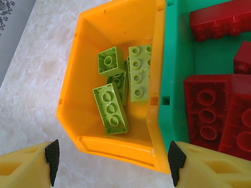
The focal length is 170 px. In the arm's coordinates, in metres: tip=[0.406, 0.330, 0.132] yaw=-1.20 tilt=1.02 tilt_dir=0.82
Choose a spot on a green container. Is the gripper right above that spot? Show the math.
Green container: at (175, 67)
Spot straight below the gripper: (158, 153)
Offset right in the image: about 0.031 m
Offset up in the image: about 0.061 m
Image right, in the arm's axes = (cos(yaw), sin(yaw)) = (cos(-1.20), sin(-1.20)) = (0.362, -0.932)
Image up, in the arm's axes = (-sin(yaw), cos(yaw)) = (0.932, 0.362)
Move = offset right * image right + offset up * image up = 0.031 * (0.362, -0.932) + 0.061 * (0.932, 0.362) = (0.068, -0.007) m
Target = tip + move = (0.406, 0.330) + (0.068, -0.007) = (0.474, 0.323) m
Length of the move = sqrt(0.068^2 + (-0.007)^2) = 0.068 m
Lined up (within 0.02 m)? 0.068 >= 0.02, so no
